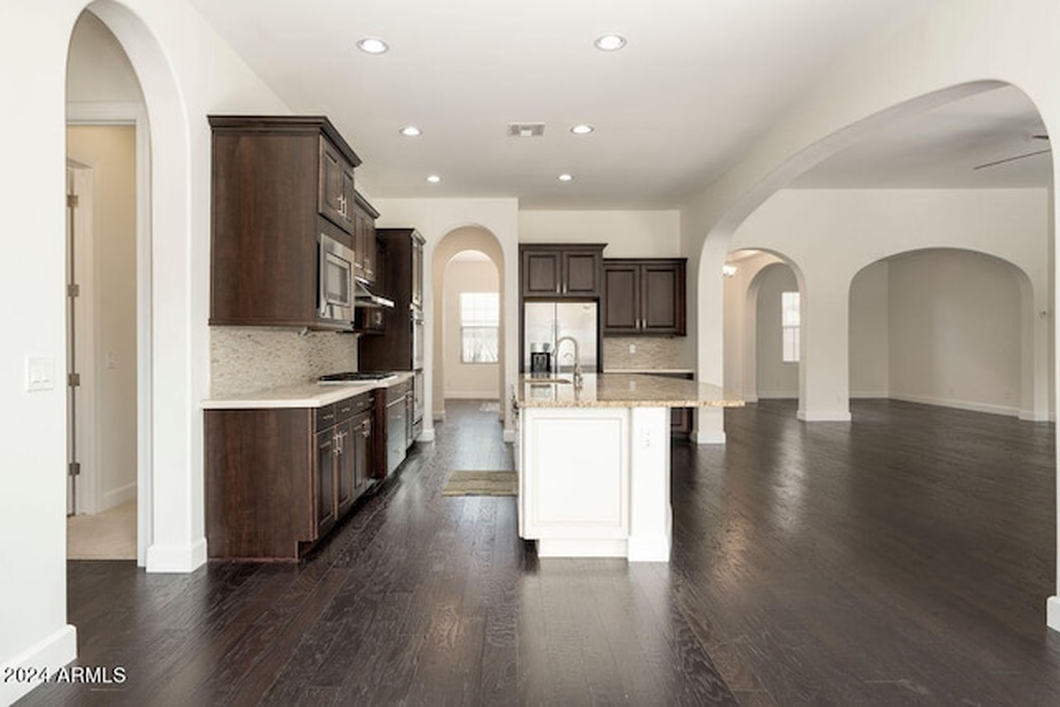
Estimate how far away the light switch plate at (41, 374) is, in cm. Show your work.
Edge pixels: (39, 355), (39, 391)
True size ≈ 12.4 cm
Size in the image = 391 − 355 = 36 px
Focal length ≈ 640 px
Distance = focal length × true size / size in the image = 640 × 12.4 / 36 = 220.4 cm
